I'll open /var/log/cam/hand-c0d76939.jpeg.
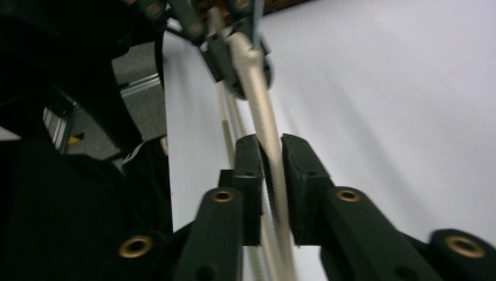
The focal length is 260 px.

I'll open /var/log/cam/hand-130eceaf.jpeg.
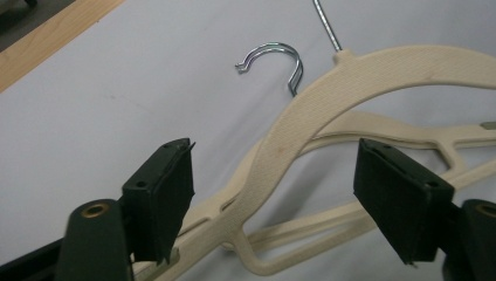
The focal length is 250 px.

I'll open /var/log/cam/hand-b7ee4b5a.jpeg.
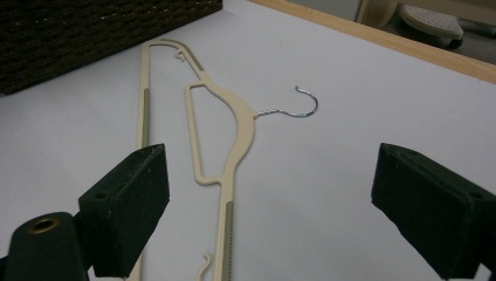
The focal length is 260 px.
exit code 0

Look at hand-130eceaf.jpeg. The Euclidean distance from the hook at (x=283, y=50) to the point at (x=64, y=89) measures 20.2 centimeters.
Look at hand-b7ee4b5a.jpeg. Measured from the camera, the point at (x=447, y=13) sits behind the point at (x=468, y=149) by 88.2 centimeters.
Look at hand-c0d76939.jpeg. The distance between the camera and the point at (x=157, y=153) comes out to 38.0 centimeters.
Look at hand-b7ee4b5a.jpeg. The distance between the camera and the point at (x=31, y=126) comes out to 28.5 centimeters.
